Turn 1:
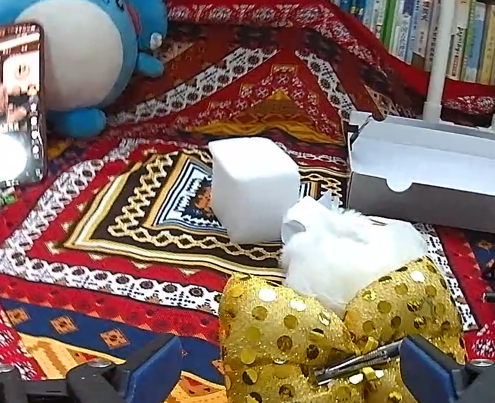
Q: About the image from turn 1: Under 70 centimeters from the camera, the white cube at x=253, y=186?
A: yep
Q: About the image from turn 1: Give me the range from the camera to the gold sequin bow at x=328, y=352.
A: 16.4 centimeters
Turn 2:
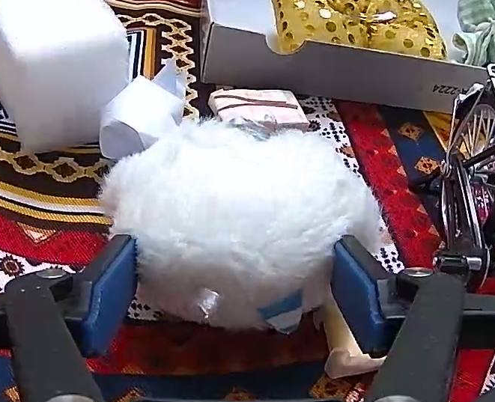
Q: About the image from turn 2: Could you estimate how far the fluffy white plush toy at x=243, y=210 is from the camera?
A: 14.7 centimeters
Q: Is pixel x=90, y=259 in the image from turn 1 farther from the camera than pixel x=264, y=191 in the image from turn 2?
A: yep
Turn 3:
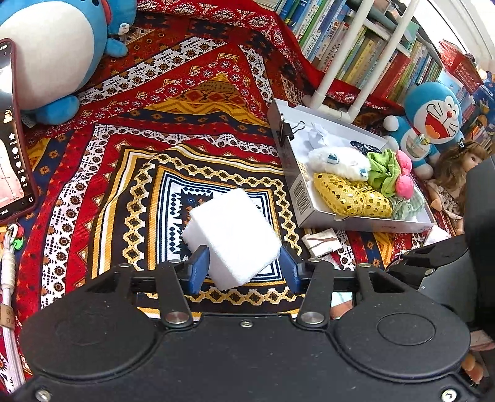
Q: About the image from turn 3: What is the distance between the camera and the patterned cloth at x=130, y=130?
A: 24.4 centimeters
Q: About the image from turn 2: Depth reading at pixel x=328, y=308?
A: 19.2 centimeters
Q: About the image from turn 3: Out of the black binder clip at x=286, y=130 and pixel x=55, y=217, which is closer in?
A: pixel x=55, y=217
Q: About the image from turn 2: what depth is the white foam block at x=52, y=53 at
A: 19.5 centimeters
